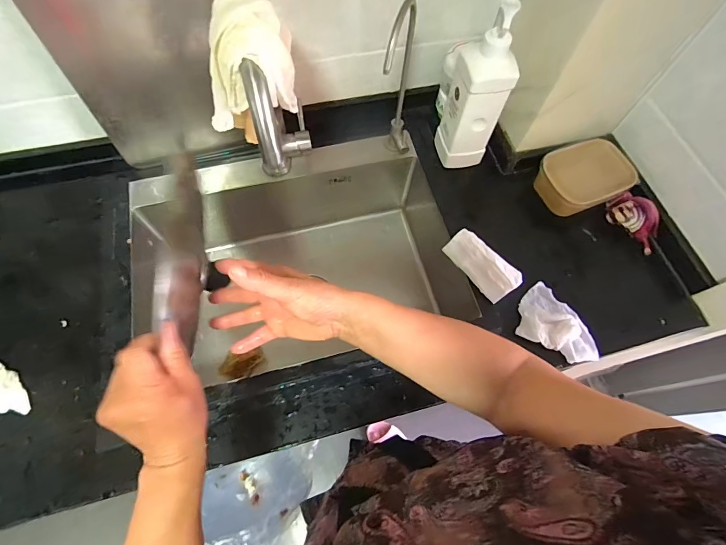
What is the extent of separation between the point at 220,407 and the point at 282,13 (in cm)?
59.1

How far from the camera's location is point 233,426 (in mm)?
524

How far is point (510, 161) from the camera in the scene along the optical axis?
0.699 metres

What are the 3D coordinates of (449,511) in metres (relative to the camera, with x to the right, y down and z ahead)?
(0.059, 0.163, 0.253)

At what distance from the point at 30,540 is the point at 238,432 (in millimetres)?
1302

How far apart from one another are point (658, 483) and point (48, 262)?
0.818 m

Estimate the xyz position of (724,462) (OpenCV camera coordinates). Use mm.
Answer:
(175, 92, 180)

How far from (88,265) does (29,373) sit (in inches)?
7.07

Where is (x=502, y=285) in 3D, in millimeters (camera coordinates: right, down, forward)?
(223, 20, 593)

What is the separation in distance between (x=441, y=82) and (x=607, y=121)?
0.335 metres

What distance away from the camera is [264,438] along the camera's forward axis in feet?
1.720

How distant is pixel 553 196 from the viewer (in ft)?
2.203

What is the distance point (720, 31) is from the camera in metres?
0.612

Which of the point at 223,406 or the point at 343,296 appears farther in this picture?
the point at 223,406

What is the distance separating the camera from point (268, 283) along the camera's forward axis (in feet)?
1.041

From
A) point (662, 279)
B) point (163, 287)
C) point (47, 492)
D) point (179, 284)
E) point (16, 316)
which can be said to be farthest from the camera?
point (662, 279)

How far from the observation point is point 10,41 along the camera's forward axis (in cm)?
51.7

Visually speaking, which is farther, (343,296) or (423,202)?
(423,202)

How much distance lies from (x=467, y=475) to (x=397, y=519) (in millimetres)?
62

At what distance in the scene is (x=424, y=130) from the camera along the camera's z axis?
0.743m

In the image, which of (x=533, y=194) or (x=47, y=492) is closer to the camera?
(x=47, y=492)

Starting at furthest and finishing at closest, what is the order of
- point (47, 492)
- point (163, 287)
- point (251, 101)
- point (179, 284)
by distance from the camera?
point (47, 492)
point (251, 101)
point (179, 284)
point (163, 287)

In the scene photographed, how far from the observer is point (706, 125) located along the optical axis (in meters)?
0.679
